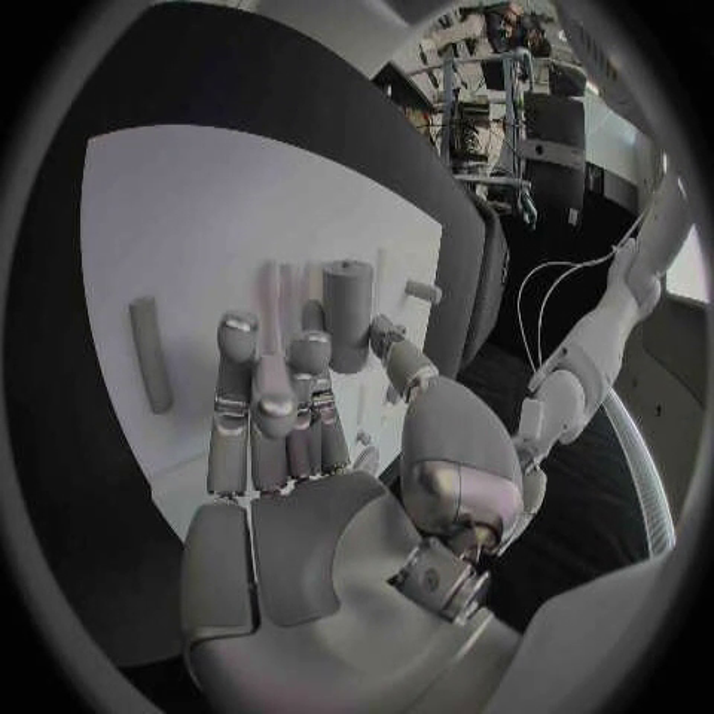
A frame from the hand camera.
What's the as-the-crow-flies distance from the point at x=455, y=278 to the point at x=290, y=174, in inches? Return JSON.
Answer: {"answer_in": 15}
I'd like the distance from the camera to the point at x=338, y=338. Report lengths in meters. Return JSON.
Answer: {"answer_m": 0.14}
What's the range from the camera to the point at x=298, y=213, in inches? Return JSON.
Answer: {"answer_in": 5}
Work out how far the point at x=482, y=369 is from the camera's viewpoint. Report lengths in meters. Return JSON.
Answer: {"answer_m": 2.08}
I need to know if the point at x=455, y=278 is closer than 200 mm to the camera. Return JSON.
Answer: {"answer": false}
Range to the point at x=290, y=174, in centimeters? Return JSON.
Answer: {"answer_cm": 11}
